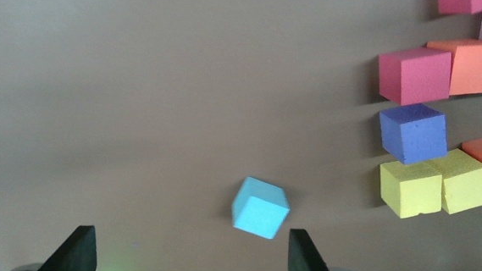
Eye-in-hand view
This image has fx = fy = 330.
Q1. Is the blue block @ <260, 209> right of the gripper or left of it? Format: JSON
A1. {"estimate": "right"}

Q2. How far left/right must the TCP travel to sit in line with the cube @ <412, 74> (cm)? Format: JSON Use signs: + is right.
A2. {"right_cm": 26.0}

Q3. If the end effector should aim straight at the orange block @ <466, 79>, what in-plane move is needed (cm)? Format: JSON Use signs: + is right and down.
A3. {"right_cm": 32.8, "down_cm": -9.2}

